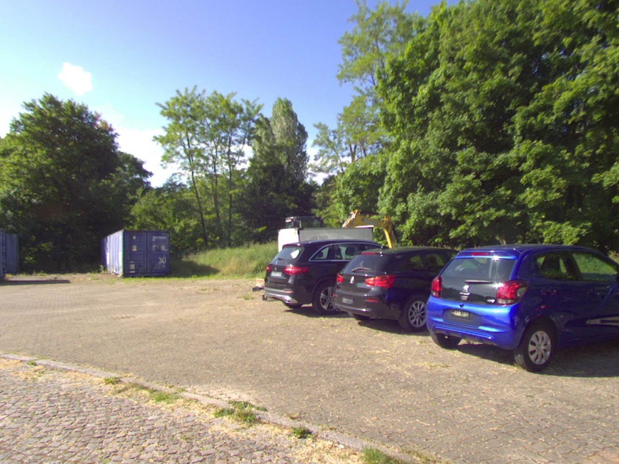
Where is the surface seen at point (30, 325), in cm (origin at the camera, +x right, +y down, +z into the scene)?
(-620, 201, 993)

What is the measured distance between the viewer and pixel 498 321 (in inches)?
215

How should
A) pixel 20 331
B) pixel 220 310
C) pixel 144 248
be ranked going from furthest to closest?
pixel 144 248, pixel 220 310, pixel 20 331

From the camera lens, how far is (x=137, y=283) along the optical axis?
2249 cm

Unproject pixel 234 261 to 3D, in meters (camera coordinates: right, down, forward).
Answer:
(-4.43, 1.72, 26.89)

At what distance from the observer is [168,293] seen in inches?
692

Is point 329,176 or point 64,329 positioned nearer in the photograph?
point 64,329

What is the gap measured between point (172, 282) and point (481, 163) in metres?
15.5

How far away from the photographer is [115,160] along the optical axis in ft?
125

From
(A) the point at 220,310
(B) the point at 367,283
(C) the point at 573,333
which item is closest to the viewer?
(C) the point at 573,333

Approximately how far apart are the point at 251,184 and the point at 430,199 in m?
25.4

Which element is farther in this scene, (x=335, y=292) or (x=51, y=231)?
(x=51, y=231)

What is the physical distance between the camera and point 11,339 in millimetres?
8150

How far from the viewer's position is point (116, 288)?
1996cm

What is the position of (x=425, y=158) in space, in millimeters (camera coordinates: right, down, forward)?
(5931, -3674, 23869)

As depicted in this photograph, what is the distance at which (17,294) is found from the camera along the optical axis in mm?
17248

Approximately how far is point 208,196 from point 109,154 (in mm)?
8719

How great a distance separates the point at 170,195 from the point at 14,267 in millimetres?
13604

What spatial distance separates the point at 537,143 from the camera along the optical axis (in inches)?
929

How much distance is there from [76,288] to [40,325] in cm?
1116

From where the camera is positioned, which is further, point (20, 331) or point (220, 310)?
point (220, 310)

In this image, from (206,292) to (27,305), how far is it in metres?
5.62

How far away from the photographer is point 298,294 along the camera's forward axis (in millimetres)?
9411
